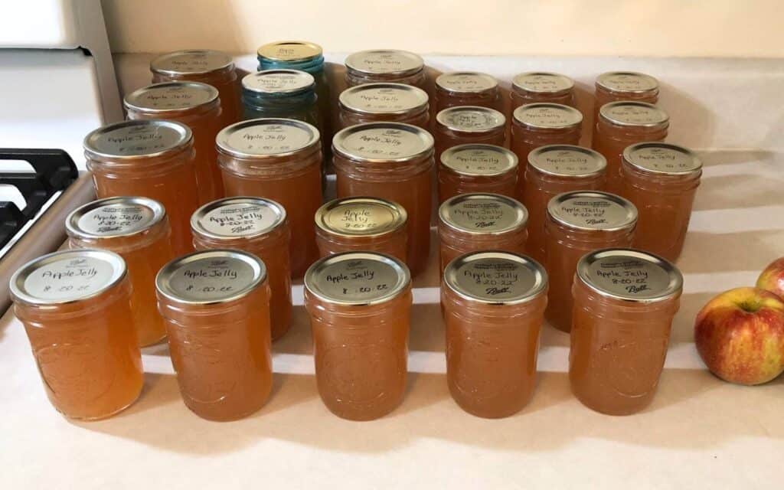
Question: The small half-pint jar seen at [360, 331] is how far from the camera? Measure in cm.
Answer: Maybe 71.5 centimetres.

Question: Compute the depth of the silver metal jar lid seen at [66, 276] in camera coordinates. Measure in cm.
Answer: Looks like 73.0 centimetres.

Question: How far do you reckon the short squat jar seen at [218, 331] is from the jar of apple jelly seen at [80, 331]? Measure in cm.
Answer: Straight line: 8.7 centimetres.

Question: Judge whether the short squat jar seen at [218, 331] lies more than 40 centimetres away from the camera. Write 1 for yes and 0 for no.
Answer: 1

